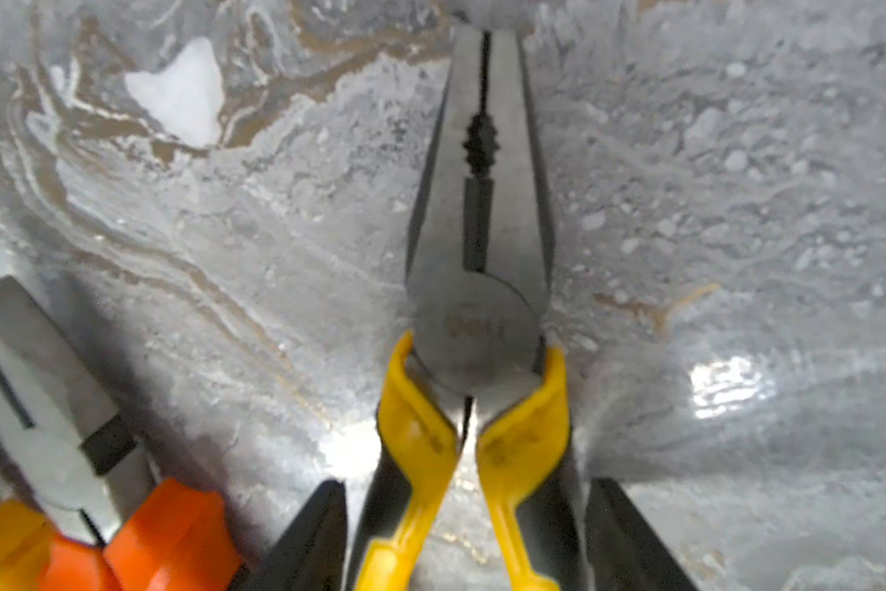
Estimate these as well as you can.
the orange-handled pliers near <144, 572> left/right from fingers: 7 centimetres left
